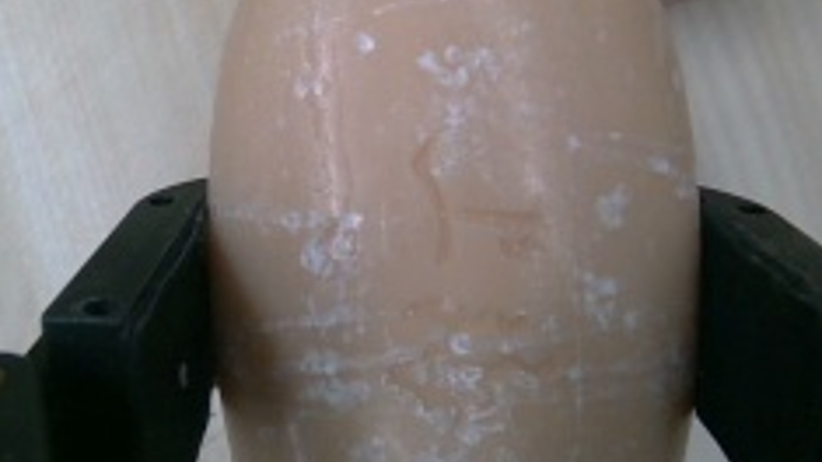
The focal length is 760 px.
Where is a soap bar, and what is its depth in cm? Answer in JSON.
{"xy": [456, 229], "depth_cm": 7.0}
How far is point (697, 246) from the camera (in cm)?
8.3
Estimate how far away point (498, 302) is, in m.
0.070
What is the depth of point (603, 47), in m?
0.075
